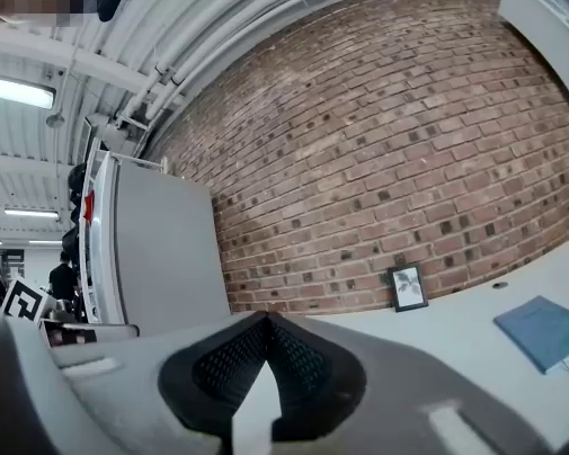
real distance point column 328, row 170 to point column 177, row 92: 138 centimetres.
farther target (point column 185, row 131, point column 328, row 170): Point column 185, row 131.
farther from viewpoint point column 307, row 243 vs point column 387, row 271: Point column 307, row 243.
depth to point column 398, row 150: 55 centimetres.
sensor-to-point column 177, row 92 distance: 101 centimetres.
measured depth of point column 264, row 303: 79 centimetres.
